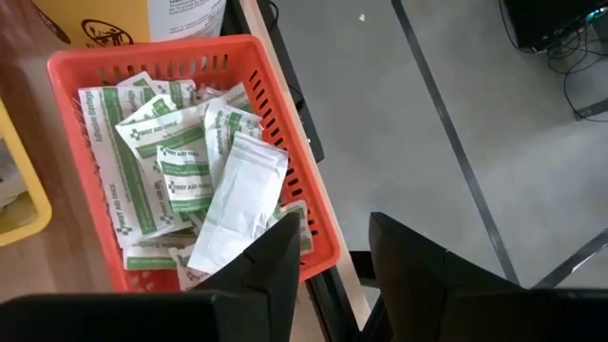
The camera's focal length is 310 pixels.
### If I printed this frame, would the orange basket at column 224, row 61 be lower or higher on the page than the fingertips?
Higher.

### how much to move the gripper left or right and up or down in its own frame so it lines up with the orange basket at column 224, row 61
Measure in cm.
Left 6.6 cm and up 5.2 cm.

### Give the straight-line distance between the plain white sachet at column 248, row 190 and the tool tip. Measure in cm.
7.2 cm.

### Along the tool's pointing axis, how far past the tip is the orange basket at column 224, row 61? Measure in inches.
4.6 in.

